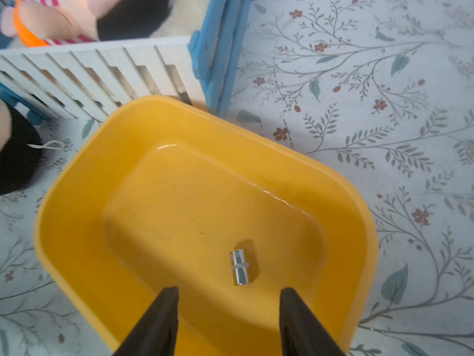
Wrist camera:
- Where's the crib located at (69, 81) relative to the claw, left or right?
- Left.
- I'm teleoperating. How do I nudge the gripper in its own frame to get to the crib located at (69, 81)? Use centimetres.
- 18.2 centimetres to the left, then 6.9 centimetres up, then 20.3 centimetres forward.
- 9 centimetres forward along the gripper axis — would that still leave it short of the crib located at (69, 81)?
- Yes.
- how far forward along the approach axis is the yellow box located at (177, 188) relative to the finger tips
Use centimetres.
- 14.5 centimetres.
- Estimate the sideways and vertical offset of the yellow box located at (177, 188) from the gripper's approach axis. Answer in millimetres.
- 56 millimetres to the left, then 29 millimetres down.
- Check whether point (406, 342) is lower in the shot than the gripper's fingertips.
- Yes.
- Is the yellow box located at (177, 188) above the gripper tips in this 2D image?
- Yes.
